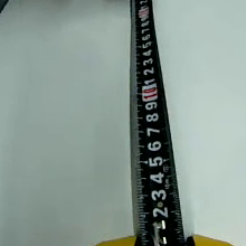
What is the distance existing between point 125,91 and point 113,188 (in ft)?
0.242

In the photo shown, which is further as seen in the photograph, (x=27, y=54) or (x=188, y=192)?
(x=27, y=54)

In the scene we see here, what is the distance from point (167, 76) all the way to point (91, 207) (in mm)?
112

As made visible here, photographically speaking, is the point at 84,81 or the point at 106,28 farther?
the point at 106,28

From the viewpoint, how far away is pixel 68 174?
0.510ft

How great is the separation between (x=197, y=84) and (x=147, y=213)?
10.6 centimetres

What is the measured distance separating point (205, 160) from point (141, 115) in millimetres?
51

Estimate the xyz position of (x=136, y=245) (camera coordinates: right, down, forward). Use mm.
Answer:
(4, 53, 93)

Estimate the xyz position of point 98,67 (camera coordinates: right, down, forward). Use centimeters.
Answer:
(-2.1, -4.6, 19.5)

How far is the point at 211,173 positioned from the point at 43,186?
0.114 metres

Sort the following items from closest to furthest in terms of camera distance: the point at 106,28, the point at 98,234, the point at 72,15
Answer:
1. the point at 98,234
2. the point at 106,28
3. the point at 72,15

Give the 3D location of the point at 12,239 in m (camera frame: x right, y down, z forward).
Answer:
(-0.080, 0.080, 0.139)

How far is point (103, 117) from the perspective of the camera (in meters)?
0.172

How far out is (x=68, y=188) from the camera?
151 mm

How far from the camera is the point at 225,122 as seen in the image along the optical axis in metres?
0.156

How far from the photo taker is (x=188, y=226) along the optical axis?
12.9 centimetres

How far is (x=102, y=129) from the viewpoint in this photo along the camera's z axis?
168mm

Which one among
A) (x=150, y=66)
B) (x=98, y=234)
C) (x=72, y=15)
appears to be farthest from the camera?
(x=72, y=15)

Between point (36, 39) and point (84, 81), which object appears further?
point (36, 39)

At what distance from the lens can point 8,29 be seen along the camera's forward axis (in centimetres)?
25.0

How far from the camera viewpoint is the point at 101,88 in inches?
7.25

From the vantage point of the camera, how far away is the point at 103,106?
17.6cm
